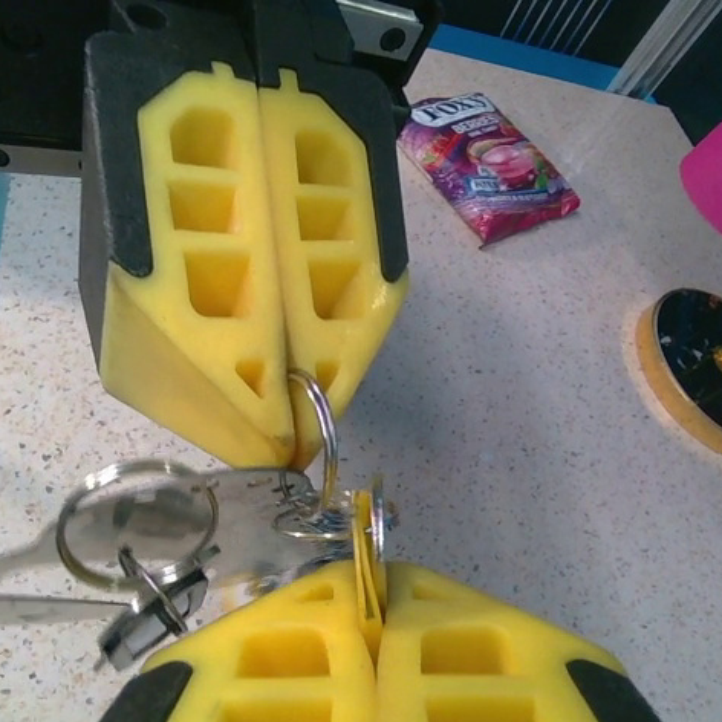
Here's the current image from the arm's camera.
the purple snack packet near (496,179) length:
14.7 centimeters
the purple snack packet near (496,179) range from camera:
49.2 centimeters
